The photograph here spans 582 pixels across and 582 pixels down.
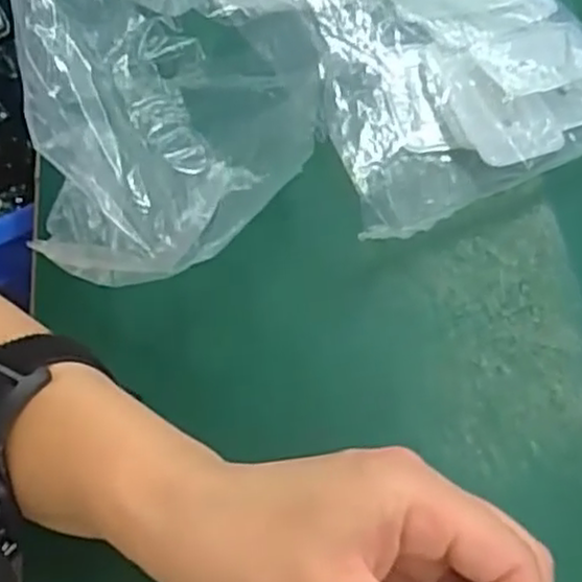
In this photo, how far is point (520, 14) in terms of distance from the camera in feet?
1.219

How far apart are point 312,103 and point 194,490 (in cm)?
19.7

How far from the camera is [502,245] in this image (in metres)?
0.351

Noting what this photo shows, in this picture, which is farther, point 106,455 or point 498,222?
point 498,222

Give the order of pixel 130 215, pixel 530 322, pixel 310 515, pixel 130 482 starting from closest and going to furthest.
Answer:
pixel 310 515
pixel 130 482
pixel 130 215
pixel 530 322

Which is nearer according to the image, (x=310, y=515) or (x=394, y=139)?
(x=310, y=515)

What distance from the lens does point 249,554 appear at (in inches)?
8.25

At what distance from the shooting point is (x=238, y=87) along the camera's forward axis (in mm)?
383

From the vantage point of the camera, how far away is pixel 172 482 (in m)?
0.236

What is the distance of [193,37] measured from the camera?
15.54 inches

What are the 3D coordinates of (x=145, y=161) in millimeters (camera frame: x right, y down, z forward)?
(-57, -51, 289)

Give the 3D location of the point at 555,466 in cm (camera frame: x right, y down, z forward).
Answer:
(10.6, 7.0, 31.1)

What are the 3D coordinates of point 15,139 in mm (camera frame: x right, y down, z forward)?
(-223, -123, 595)

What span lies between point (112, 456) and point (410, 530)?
0.315 feet

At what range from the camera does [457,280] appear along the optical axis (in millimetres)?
345

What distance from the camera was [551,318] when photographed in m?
0.335

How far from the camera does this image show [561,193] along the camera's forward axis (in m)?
0.359

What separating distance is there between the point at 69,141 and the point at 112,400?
112mm

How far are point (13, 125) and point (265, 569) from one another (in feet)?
1.635

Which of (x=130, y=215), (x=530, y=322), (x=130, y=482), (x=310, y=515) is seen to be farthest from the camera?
(x=530, y=322)

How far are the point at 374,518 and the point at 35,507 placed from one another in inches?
4.72

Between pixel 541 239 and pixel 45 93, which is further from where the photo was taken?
pixel 541 239
